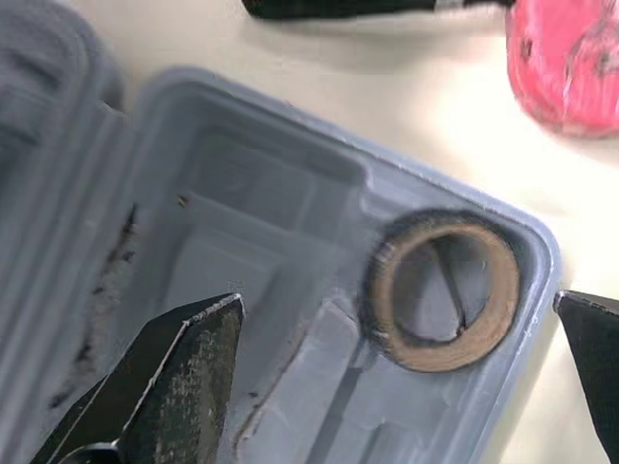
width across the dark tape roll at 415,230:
1.6 in
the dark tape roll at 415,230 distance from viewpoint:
4.6 in
